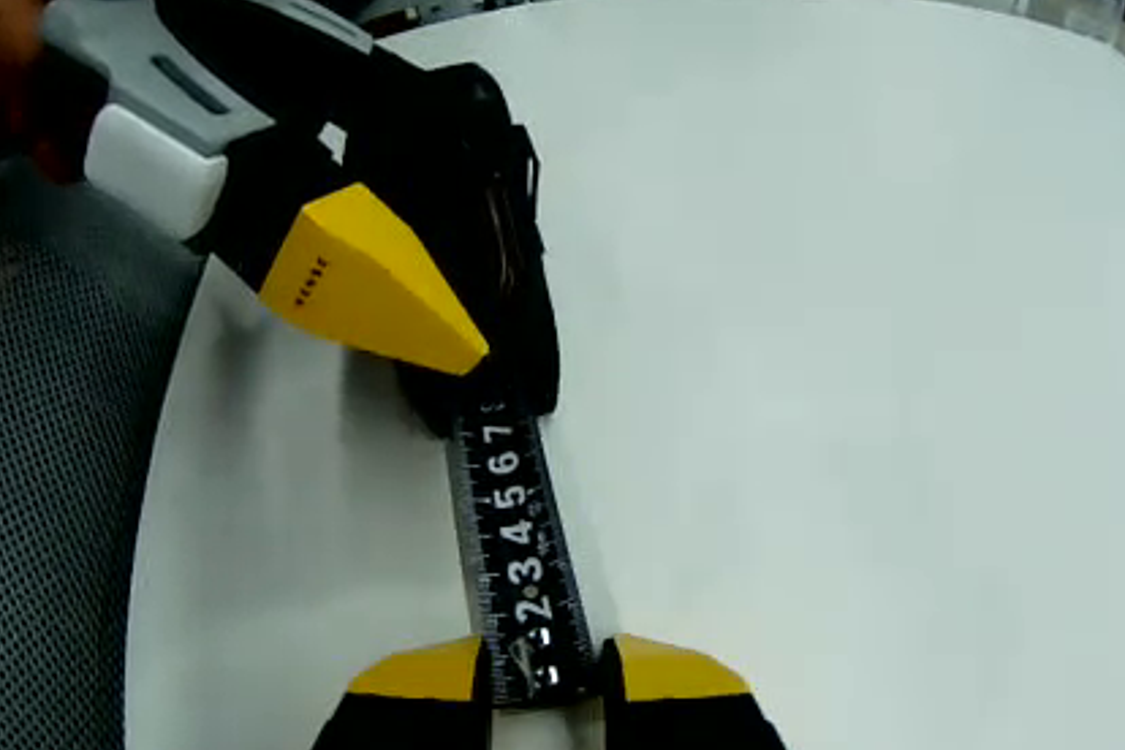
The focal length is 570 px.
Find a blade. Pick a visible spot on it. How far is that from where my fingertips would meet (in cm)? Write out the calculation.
Where the fingertips would meet: at (569, 633), depth ≈ 12.5 cm
Blade: at (512, 528), depth ≈ 13.1 cm
Ahead = object depth − fingertip depth = 13.1 − 12.5 = 0.6 cm
Right of the fingertips ≈ -1.3 cm
Down from the fingertips ≈ -2.5 cm
Distance = √(ahead² + right² + down²) = √(0.6² + (-1.3)² + (-2.5)²) = 2.9 cm
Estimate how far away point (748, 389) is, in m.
0.167
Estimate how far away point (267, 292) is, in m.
0.104
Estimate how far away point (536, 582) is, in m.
0.122
